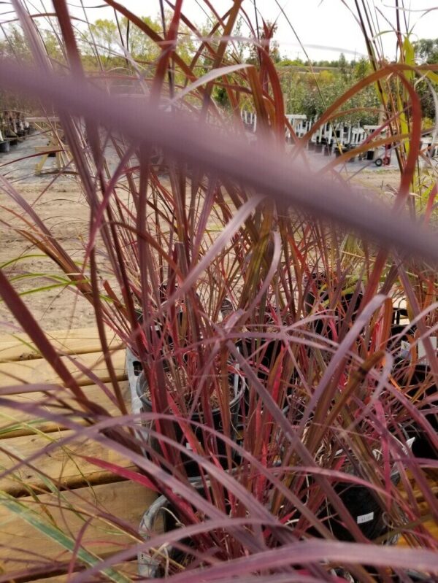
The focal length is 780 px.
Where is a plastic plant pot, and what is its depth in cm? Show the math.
Pixel: (198, 419)
Edges: (145, 422), (236, 424)
Span in pixels = √((236 − 145)² + (424 − 422)²) = 91 px
Physical span ≈ 21.0 cm
Distance = focal length × physical span / span in pixels = 780 × 21.0 / 91 = 180.0 cm
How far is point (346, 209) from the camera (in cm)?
75.1
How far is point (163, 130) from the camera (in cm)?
75.0
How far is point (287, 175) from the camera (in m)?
0.75
